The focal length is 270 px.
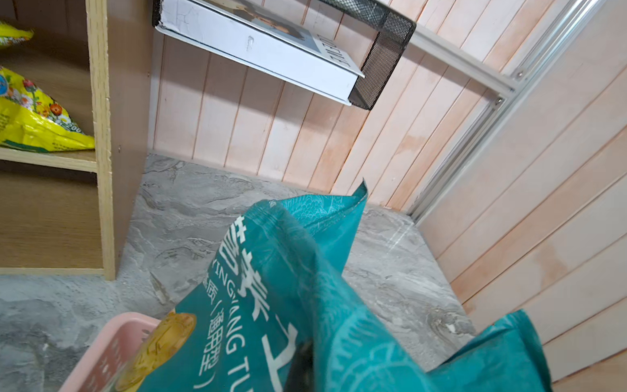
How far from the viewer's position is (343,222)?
185 mm

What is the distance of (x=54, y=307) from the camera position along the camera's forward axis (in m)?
0.297

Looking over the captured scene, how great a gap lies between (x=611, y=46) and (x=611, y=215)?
0.949 ft

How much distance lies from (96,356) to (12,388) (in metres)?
0.108

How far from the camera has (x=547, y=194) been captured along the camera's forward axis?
0.536m

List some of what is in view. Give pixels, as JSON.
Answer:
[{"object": "teal bag", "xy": [270, 267]}]

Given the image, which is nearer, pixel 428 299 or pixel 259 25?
pixel 259 25

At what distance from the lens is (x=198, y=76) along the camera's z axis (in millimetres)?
484

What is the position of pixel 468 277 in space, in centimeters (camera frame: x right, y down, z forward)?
(37.1, 18.3, 64.3)

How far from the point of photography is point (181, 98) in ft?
1.636

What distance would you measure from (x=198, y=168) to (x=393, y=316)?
17.94 inches

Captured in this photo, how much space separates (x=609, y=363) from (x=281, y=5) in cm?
74.1

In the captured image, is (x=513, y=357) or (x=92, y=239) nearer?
(x=513, y=357)

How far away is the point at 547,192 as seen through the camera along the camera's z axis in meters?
0.535

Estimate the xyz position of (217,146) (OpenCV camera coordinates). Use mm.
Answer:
(-201, -96, 569)

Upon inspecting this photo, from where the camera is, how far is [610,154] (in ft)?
1.525

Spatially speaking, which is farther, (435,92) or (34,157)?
(435,92)

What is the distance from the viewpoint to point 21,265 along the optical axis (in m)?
0.296
